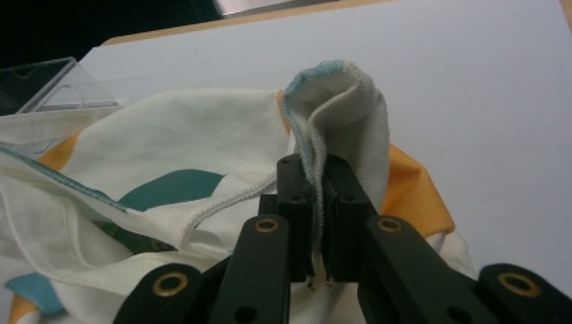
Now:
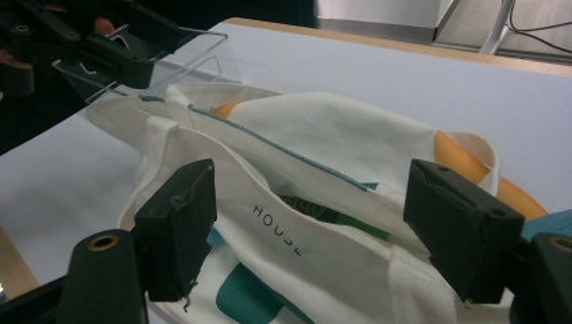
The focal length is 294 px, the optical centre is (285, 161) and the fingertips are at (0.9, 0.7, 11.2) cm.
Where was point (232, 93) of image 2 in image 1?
[82, 119]
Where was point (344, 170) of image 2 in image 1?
[208, 168]
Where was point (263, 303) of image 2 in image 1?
out of view
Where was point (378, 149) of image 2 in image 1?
[235, 132]
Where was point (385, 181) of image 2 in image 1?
[251, 166]
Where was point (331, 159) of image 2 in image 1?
[194, 159]
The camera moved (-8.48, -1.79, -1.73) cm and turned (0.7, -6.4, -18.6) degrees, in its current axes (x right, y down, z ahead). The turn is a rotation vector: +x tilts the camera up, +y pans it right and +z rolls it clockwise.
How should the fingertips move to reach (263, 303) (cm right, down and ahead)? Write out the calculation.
In image 1: out of view, so can't triangulate
Depth by eye ≈ 20.8 cm
Right of the camera = (x - centre x) · depth / focal length = (263 - 285) · 20.8 / 294 = -1.6 cm
Down from the camera = (y - centre y) · depth / focal length = (303 - 161) · 20.8 / 294 = 10.0 cm
Offset = (right, down, depth) - fingertips = (-1.6, 10.0, 20.8) - (0.9, 0.7, 11.2) = (-2.5, 9.3, 9.6) cm
Would closing now pinch that exact spot? no
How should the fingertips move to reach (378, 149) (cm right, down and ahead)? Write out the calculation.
In image 1: (235, 132)
Lens distortion: small
Corrected for the turn = (235, 132) rotated by (-0.7, 6.4, 18.6) degrees = (279, 127)
Disparity in x = 279 - 378 = -99 px
Pixels from centre = 279 - 285 = -6 px
Depth = (focal length · move right - pixels from centre · move ahead) / disparity = (294 · (-8.48) - (-6) · (-1.73)) / (-99) = (-2493.12 - 10.38) / (-99) = -2503.5 / (-99) = 25.3 cm
Right of the camera = (x - centre x) · depth / focal length = (378 - 285) · 25.3 / 294 = 8.0 cm
Down from the camera = (y - centre y) · depth / focal length = (149 - 161) · 25.3 / 294 = -1.0 cm
Offset = (right, down, depth) - fingertips = (8.0, -1.0, 25.3) - (0.9, 0.7, 11.2) = (7.1, -1.7, 14.1) cm
Would closing now pinch that exact spot? no
